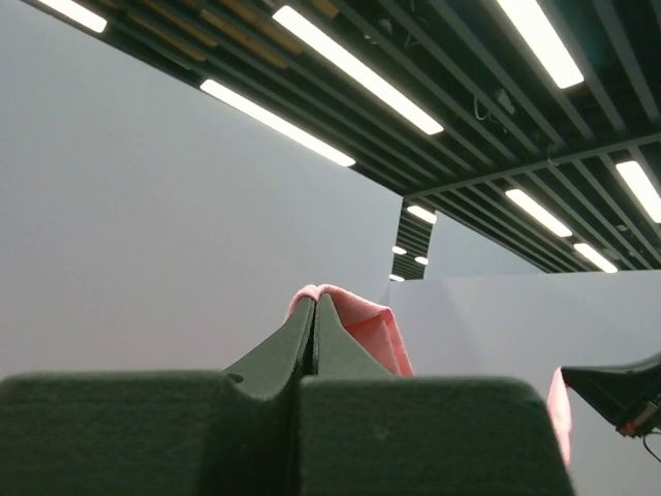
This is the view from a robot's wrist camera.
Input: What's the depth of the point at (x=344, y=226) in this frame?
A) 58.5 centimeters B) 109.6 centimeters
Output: B
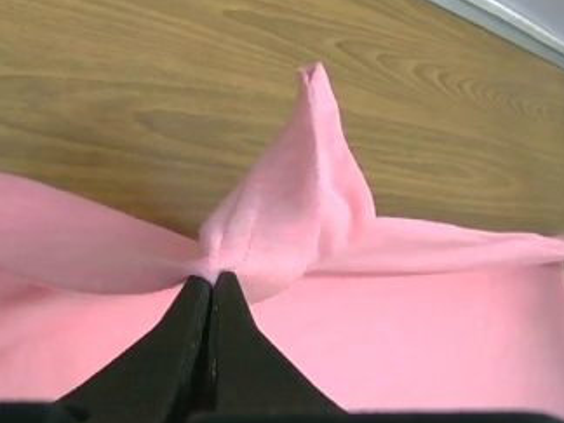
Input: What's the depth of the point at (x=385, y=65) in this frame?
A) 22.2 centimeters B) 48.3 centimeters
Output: B
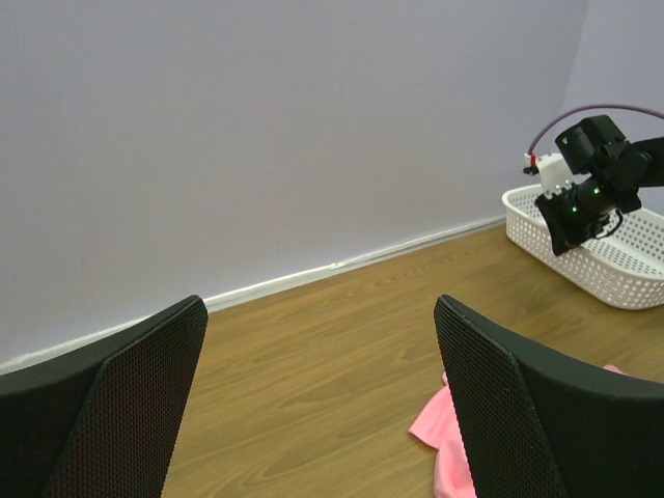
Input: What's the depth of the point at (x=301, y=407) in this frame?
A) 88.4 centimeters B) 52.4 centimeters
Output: B
